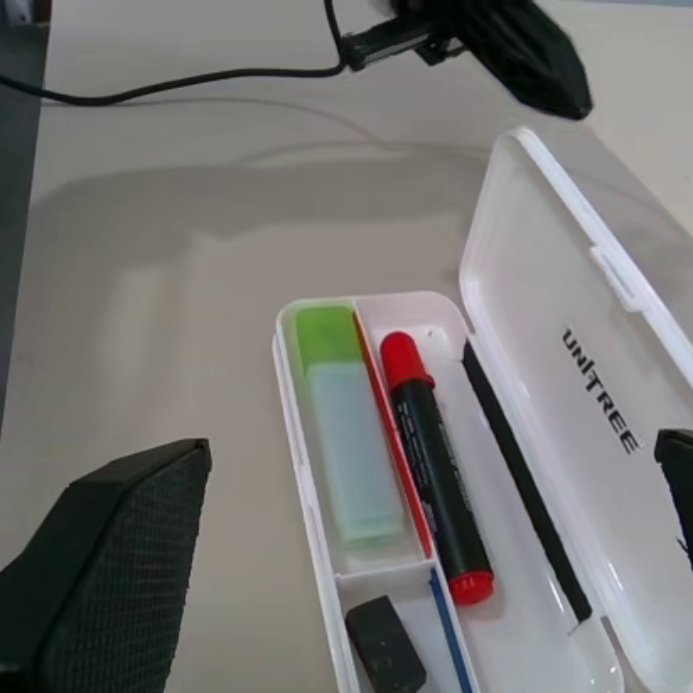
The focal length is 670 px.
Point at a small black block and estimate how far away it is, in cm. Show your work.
Pixel: (383, 648)
Endpoints: (362, 663), (410, 639)
Apparent size = √((410 − 362)² + (663 − 639)²) = 54 px
True size ≈ 1.7 cm
Distance = focal length × true size / apparent size = 670 × 1.7 / 54 = 21.1 cm
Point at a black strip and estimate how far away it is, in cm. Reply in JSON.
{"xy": [523, 483], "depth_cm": 26.6}
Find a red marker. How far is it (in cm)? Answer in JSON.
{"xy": [432, 469], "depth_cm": 25.6}
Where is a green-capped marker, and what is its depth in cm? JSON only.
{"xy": [346, 422], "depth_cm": 27.4}
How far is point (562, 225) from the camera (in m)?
0.23
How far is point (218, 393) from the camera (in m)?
0.29
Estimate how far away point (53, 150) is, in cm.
39.1
